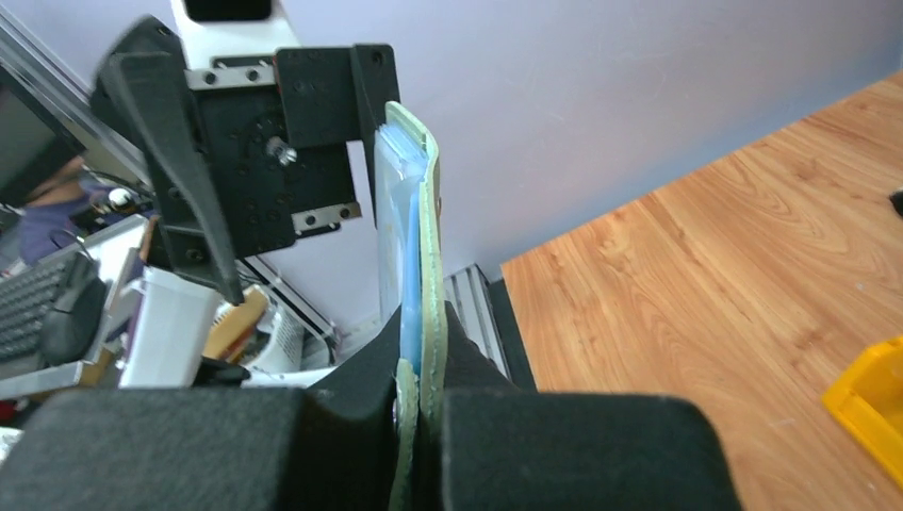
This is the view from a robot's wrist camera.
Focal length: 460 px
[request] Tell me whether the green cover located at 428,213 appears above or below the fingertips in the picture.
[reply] Above.
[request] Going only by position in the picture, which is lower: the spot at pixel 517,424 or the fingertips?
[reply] The spot at pixel 517,424.
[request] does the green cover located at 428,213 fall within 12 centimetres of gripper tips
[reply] Yes.
